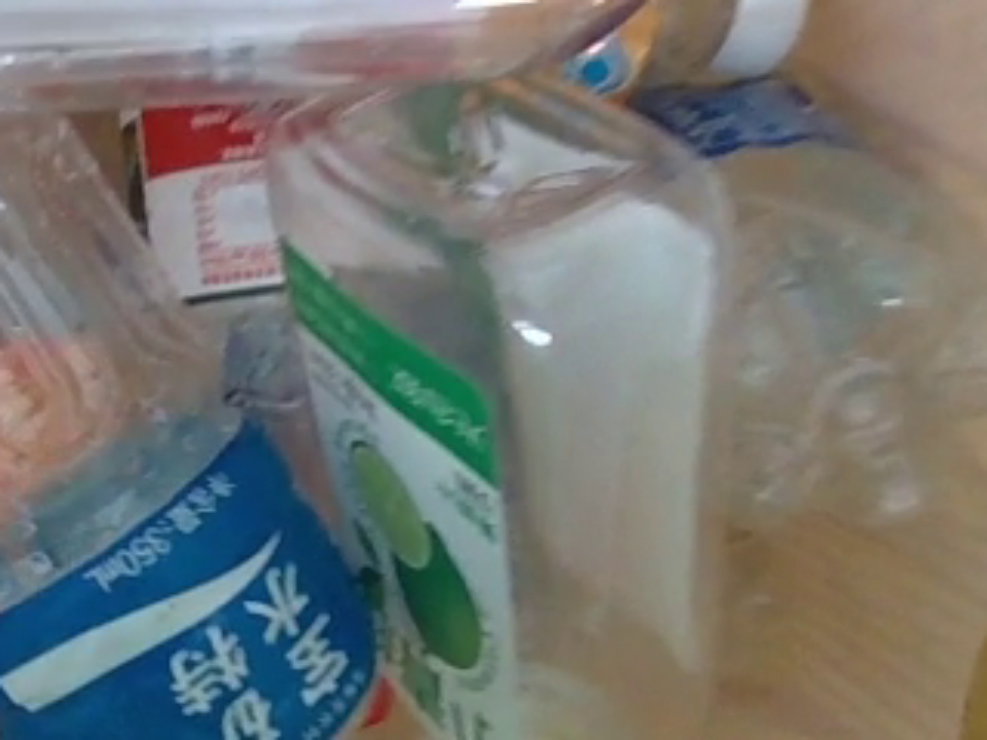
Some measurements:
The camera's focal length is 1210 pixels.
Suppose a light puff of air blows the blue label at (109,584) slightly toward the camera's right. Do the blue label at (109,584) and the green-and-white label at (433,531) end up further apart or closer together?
closer together
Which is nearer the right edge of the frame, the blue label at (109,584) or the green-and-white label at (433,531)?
the green-and-white label
